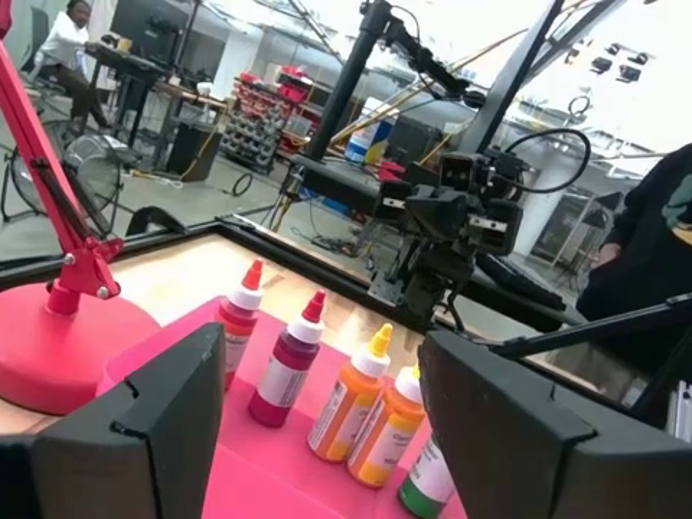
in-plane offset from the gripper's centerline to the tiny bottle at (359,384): right by 0.047 m, down by 0.156 m
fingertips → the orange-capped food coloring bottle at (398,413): 0.271 m
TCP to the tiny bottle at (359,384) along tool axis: 0.213 m
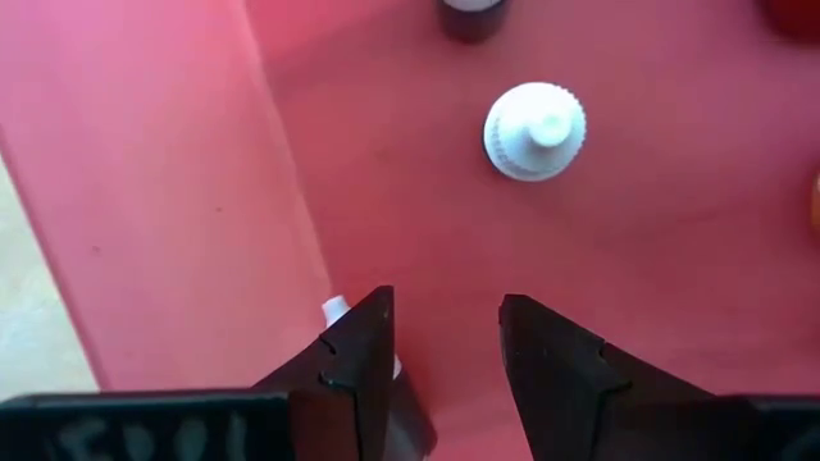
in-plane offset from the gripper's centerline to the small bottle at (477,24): right by 0.006 m, up by 0.069 m
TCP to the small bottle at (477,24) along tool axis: 0.019 m
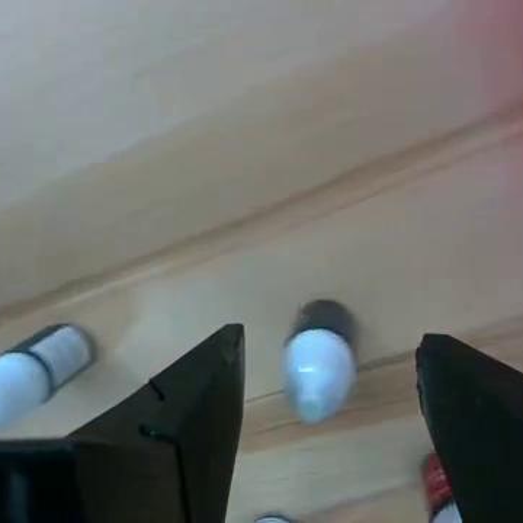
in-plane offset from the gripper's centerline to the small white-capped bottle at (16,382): left by 0.084 m, down by 0.017 m
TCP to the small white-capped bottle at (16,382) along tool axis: 0.010 m
